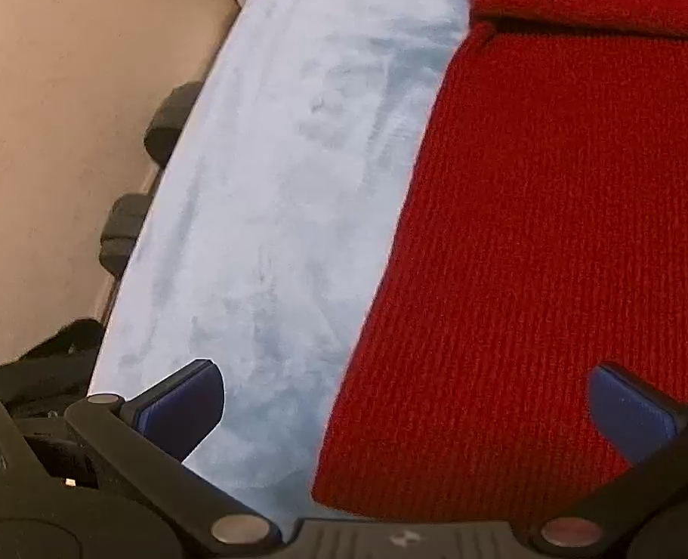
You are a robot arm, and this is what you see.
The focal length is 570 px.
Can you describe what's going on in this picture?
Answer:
A black gripper with blue pads is held open over a red ribbed knit item, which is spread on a pale blue plush surface. To the left there is a plain beige area, with a few dark objects by the edge of the blue surface.
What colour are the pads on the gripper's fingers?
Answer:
The pads on the gripper's fingers are dark blue.
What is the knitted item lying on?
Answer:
A soft, plush-looking fabric surface
Which is farther out, the spot at pixel (185, 403) or the blue bed near (305, 118)?
Answer:
The blue bed near (305, 118).
How long would a straight line from the spot at pixel (232, 270) to the blue bed near (305, 118) be, in cm?
Answer:
Roughly 13.8 cm.
Where along the depth axis is the spot at pixel (208, 113), counting from the camera, in cm?
Answer:
Roughly 49.1 cm.
Report the depth value at the spot at pixel (232, 270). Report lengths in cm.
Answer:
Roughly 40.0 cm.
